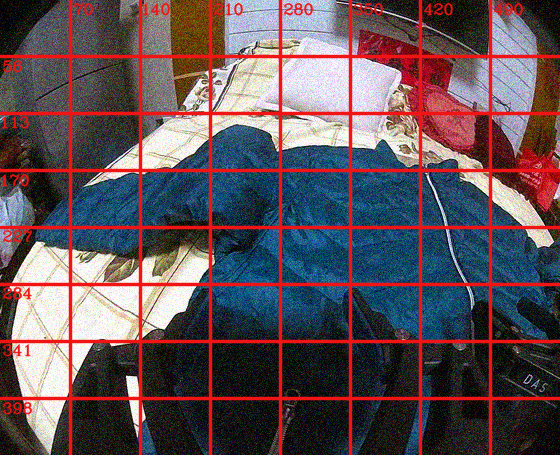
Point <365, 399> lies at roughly 0.109 m from the camera.
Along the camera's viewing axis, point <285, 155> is 0.321 m out.
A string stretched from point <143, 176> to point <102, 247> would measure 0.138 m.
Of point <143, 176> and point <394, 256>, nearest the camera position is point <394, 256>.
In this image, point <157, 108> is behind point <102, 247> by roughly 0.860 m.
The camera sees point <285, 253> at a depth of 0.191 m.
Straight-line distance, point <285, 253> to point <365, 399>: 0.140 m.
